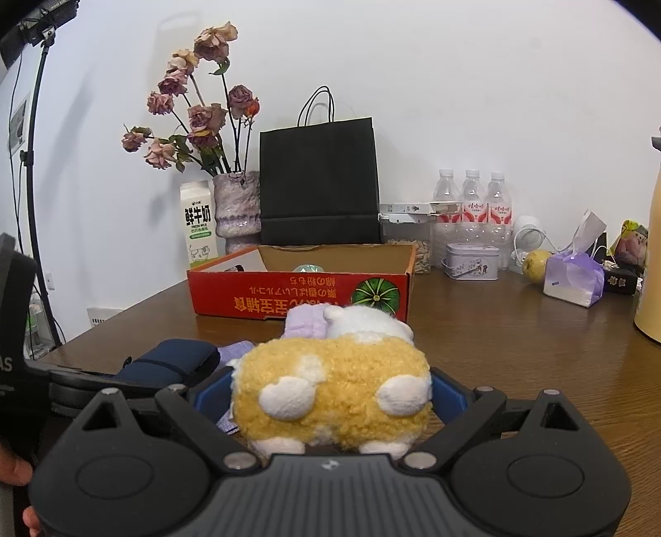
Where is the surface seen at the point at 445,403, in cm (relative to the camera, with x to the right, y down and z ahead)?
(4.3, 4.0, 10.6)

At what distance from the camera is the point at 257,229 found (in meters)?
0.658

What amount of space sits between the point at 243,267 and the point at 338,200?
0.751ft

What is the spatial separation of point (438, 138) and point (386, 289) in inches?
18.50

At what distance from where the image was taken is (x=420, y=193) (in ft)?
2.147

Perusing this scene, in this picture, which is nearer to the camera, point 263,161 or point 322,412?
point 322,412

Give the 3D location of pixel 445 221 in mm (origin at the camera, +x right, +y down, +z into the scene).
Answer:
(242, -164, 608)

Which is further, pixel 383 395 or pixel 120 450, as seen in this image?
pixel 383 395

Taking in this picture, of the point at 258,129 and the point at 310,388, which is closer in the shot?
the point at 310,388

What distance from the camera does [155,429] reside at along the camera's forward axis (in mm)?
75

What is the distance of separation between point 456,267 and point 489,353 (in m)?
0.296

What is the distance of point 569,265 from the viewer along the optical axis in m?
0.399

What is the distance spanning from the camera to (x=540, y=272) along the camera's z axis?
47.5cm

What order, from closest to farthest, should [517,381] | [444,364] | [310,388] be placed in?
[310,388]
[517,381]
[444,364]

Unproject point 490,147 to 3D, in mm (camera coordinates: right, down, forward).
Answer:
(366, -349, 578)

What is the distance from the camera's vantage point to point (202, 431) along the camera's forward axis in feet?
0.213

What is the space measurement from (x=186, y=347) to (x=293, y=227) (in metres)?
0.418

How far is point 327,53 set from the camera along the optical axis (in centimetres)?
58.0

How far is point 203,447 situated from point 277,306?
1.140ft

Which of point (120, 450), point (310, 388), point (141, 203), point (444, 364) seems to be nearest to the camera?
point (120, 450)

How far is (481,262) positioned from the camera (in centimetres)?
54.6

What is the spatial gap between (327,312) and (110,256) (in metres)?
1.111

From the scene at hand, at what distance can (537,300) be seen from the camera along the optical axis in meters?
0.428
